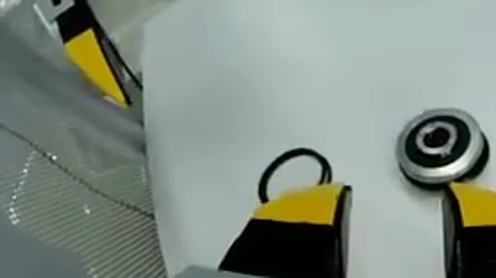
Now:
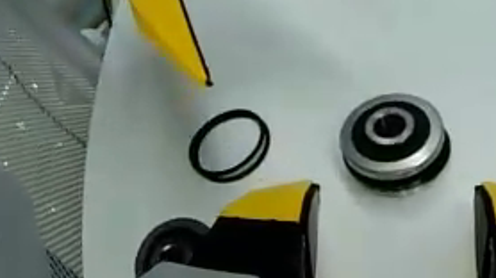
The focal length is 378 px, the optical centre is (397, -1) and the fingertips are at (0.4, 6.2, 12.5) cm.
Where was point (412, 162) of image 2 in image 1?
[459, 165]
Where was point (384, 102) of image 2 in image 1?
[429, 118]
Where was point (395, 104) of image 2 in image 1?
[438, 118]
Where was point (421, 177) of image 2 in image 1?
[468, 177]
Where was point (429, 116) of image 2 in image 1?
[468, 125]
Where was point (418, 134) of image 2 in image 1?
[461, 141]
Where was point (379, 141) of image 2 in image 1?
[429, 151]
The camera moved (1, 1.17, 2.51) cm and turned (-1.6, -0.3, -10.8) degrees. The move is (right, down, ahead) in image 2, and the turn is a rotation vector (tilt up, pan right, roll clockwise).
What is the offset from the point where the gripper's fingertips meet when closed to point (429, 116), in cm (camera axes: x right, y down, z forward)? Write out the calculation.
In image 1: (468, 125)
Lens distortion: too large to triangulate
Depth ≈ 14.7 cm
Right of the camera ≈ 1.3 cm
Down from the camera ≈ 4.7 cm
Offset = (right, down, depth) - fingertips = (1.3, 4.7, 14.7) - (0.4, 6.2, 12.5) = (0.9, -1.5, 2.2) cm
If I closed now, would that point be between the fingertips? no
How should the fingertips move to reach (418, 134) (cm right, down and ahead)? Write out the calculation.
In image 1: (461, 141)
Lens distortion: too large to triangulate
Depth ≈ 13.9 cm
Right of the camera ≈ 0.8 cm
Down from the camera ≈ 5.2 cm
Offset = (right, down, depth) - fingertips = (0.8, 5.2, 13.9) - (0.4, 6.2, 12.5) = (0.4, -1.0, 1.4) cm
If I closed now, would that point be between the fingertips? maybe
